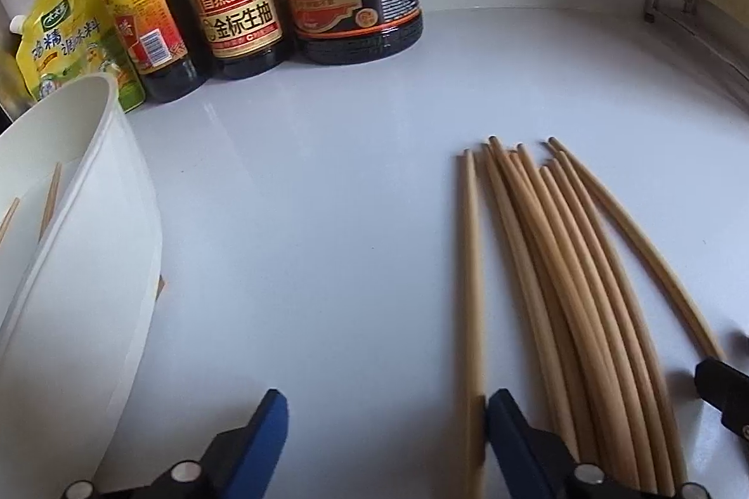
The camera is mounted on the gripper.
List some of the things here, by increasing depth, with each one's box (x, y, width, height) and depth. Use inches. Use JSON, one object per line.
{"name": "wooden chopstick", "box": [485, 154, 94, 306], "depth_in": 4.6}
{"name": "wooden chopstick", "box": [547, 137, 178, 223], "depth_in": 5.1}

